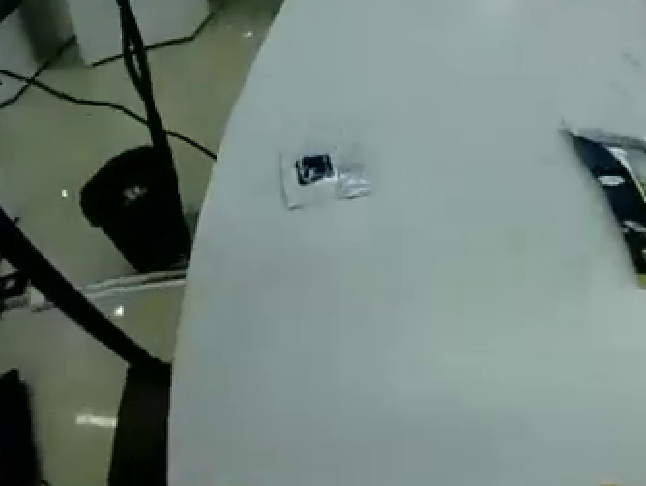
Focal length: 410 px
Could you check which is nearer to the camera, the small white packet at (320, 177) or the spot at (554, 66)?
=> the small white packet at (320, 177)
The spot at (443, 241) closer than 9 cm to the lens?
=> no
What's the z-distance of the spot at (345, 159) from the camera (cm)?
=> approximately 24.7 cm
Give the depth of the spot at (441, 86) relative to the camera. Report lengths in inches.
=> approximately 11.9 in
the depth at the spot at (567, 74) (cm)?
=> approximately 33.1 cm
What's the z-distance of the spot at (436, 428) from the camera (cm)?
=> approximately 14.7 cm
